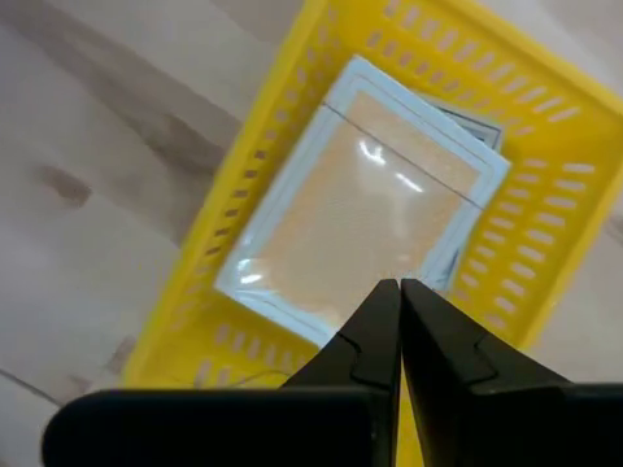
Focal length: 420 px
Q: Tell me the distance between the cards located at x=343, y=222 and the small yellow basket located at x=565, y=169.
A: 8.6 cm
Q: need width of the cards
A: 7.1 cm
